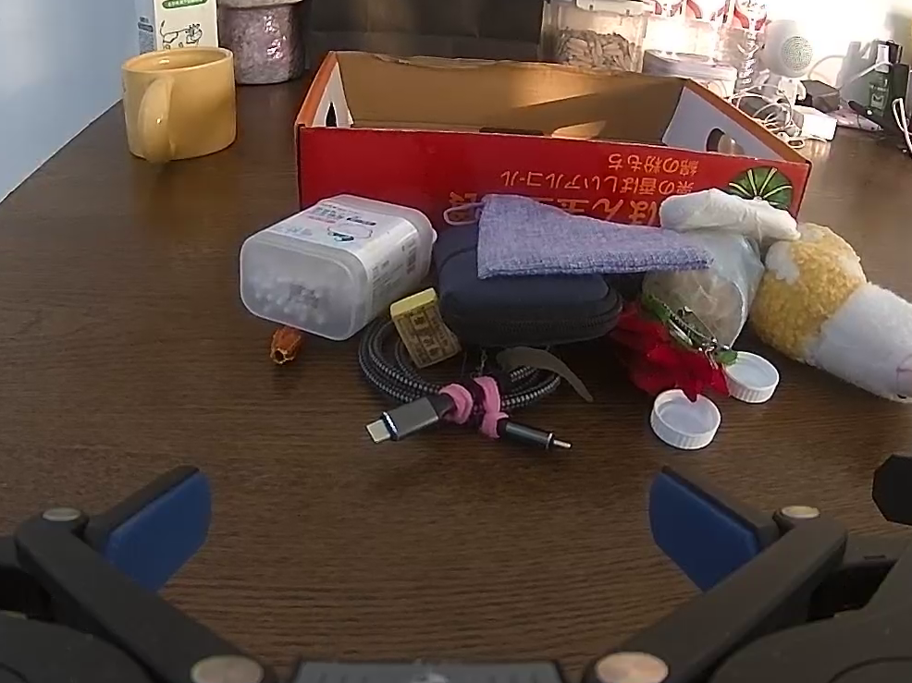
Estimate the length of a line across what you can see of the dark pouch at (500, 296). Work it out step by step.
Physical size: about 7.5 cm
Endpoints: (436, 270), (598, 337)
Size in pixels = sqrt((598 - 436)^2 + (337 - 270)^2) = 175 px
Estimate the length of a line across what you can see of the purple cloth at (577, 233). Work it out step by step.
Physical size: about 9.0 cm
Endpoints: (478, 237), (665, 230)
Size in pixels = sqrt((665 - 478)^2 + (237 - 230)^2) = 187 px
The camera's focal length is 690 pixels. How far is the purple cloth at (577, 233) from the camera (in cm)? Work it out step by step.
Distance from the camera = focal length * physical size / size in pixels = 690 * 9.0 / 187 = 33.2 cm
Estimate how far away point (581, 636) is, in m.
0.197
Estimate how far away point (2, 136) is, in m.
0.855
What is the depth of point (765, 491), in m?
0.253
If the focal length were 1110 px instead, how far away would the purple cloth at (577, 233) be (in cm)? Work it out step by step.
Distance from the camera = focal length * physical size / size in pixels = 1110 * 9.0 / 187 = 53.4 cm
